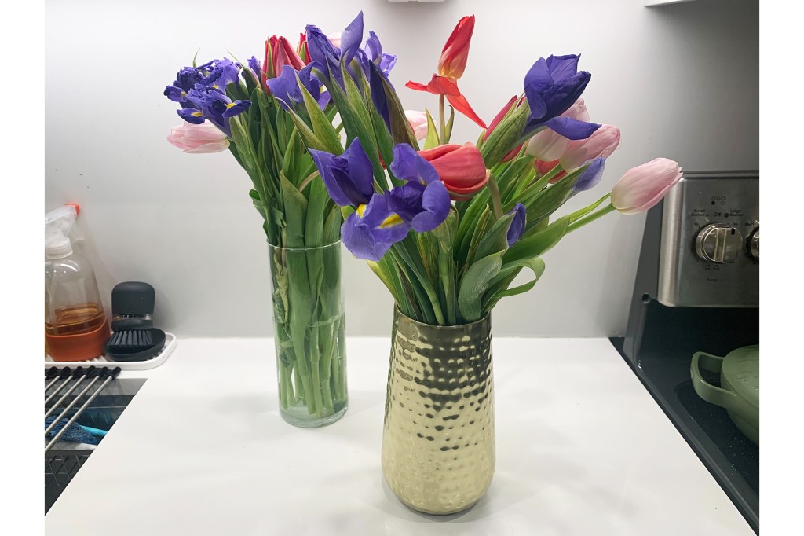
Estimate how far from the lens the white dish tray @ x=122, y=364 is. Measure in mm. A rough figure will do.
About 1152 mm

